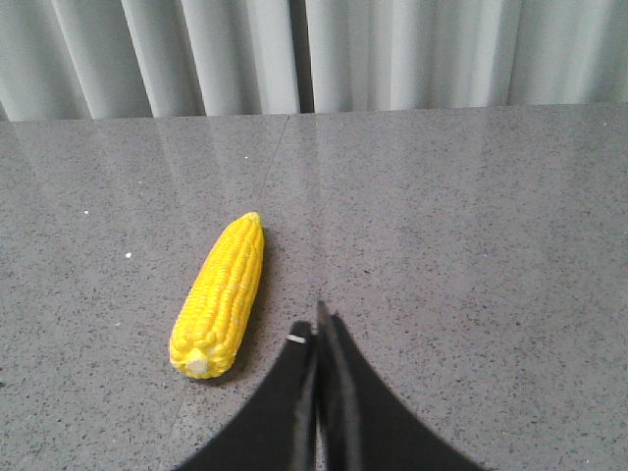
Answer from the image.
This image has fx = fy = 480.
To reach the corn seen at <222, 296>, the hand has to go left.
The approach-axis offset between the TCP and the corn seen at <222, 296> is 206 mm.
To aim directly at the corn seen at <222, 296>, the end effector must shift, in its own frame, down.
